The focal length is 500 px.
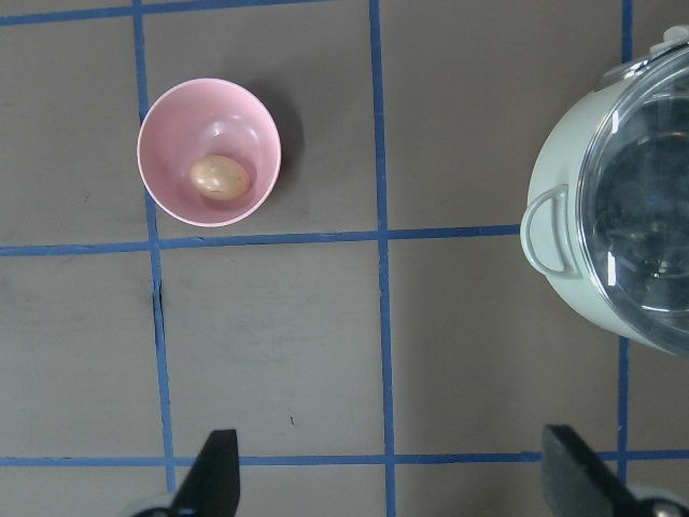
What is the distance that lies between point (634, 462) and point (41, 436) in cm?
63.8

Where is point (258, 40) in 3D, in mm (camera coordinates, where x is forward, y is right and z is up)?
(501, -91, 219)

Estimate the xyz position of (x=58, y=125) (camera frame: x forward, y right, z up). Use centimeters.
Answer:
(52.1, -30.5, 13.9)

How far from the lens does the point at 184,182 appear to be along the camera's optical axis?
0.504 m

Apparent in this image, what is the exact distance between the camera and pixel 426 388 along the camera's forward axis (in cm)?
51.9

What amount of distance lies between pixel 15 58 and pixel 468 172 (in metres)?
0.485

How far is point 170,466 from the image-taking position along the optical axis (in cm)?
54.5

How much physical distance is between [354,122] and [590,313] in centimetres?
28.3

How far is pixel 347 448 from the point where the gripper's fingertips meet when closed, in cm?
39.8

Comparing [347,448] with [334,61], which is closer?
[334,61]

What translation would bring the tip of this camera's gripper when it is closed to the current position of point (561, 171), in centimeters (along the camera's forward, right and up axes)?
(23.9, 15.8, 12.7)

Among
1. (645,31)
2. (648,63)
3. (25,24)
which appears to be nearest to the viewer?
(648,63)

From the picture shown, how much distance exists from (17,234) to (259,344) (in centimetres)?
28.7

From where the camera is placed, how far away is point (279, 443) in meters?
0.535

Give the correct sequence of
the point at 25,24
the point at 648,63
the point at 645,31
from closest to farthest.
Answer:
the point at 648,63
the point at 645,31
the point at 25,24

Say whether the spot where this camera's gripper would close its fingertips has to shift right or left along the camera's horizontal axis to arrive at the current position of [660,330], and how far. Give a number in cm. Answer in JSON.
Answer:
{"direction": "right", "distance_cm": 23.0}

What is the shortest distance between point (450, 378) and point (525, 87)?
302 millimetres

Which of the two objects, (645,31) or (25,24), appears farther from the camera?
(25,24)

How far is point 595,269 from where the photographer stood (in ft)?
1.206

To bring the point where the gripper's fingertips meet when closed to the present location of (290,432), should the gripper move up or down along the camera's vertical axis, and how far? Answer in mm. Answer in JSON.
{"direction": "down", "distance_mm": 129}

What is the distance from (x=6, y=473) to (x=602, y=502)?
657mm

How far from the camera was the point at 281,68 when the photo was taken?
0.502m

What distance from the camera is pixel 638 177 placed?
446 mm

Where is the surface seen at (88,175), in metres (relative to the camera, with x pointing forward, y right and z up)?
(0.524, -0.274, 0.087)

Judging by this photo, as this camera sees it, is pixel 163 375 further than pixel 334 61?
Yes

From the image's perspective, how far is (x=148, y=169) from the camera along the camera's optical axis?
0.470 metres

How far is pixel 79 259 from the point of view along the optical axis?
0.532 metres
